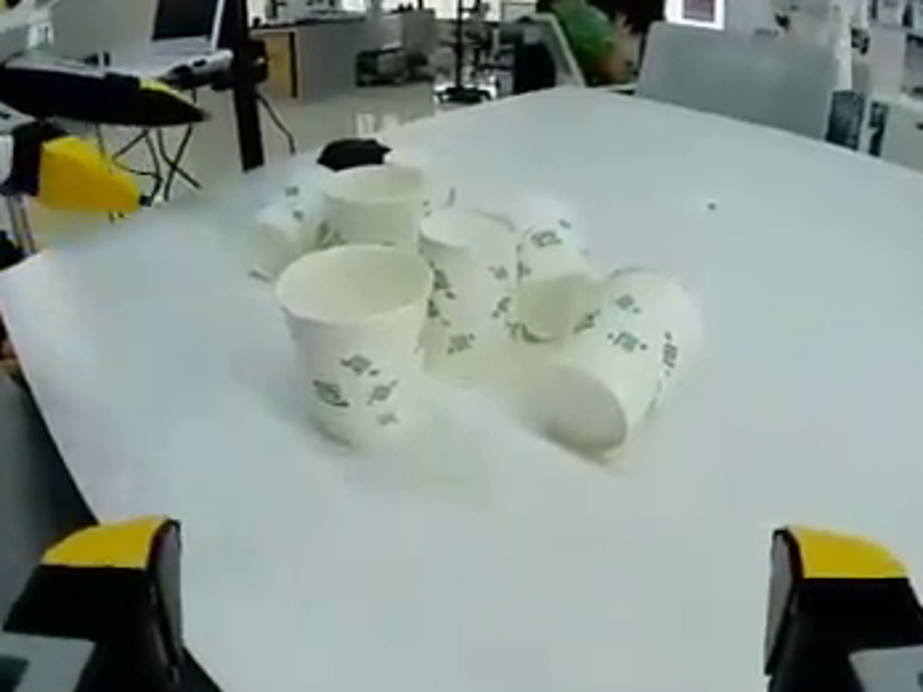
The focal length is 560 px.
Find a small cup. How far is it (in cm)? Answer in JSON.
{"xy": [555, 271], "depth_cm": 33.7}
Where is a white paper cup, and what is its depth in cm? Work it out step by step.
Location: (367, 218)
Edge pixels: (327, 206), (423, 206)
Size in the image = 423 - 327 = 96 px
Physical size ≈ 6.3 cm
Distance = focal length · physical size / size in the image = 560 · 6.3 / 96 = 36.8 cm
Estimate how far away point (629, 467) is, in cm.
26.0
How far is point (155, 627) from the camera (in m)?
0.062
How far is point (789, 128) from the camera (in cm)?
97.4
